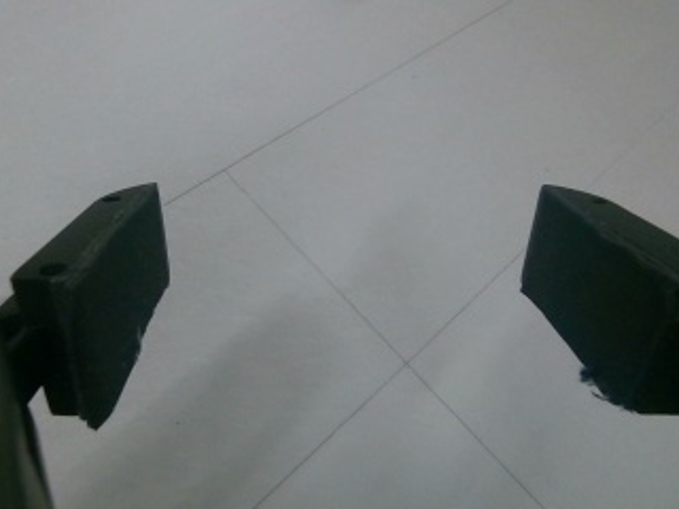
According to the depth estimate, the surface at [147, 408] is 0.124 m from the camera.
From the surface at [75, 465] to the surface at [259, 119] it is 0.131 m.
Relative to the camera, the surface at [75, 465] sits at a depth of 0.115 m.
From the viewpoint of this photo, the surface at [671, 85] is 0.220 m away.
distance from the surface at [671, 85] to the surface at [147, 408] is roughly 0.258 m
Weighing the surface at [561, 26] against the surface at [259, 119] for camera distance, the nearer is the surface at [259, 119].
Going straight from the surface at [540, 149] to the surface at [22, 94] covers 0.205 m.
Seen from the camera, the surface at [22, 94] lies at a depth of 0.171 m.
